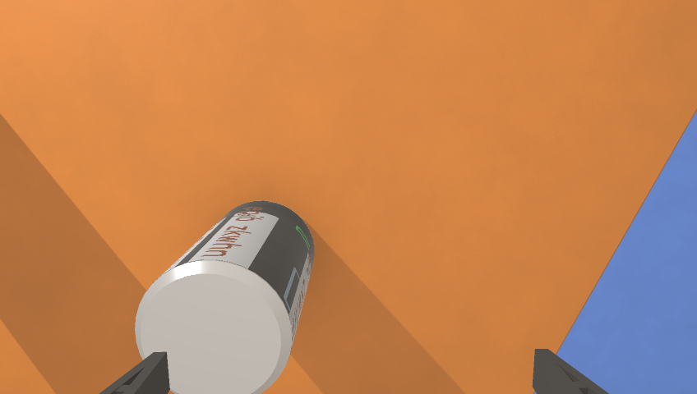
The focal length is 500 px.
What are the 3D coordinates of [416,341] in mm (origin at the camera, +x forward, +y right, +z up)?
(336, 46, -98)

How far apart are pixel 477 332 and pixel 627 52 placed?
19.7 cm

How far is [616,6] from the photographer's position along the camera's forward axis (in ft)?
0.953

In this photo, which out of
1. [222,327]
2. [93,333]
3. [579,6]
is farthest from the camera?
[93,333]

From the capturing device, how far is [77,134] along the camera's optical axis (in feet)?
1.020

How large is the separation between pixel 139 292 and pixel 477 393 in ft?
0.786

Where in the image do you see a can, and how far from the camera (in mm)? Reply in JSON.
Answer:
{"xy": [231, 303], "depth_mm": 202}

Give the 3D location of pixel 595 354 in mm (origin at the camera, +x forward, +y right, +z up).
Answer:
(1105, 547, -348)

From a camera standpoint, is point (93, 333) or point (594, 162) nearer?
point (594, 162)

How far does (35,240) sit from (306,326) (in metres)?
0.186

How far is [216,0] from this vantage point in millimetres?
293

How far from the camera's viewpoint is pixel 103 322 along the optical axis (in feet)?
1.106

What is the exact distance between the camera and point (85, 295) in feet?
1.093

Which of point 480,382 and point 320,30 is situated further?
point 480,382

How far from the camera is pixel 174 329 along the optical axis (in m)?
0.204

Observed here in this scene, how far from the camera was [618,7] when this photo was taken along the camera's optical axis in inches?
11.44

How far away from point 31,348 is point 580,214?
377mm

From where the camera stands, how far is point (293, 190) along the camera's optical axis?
1.037 feet
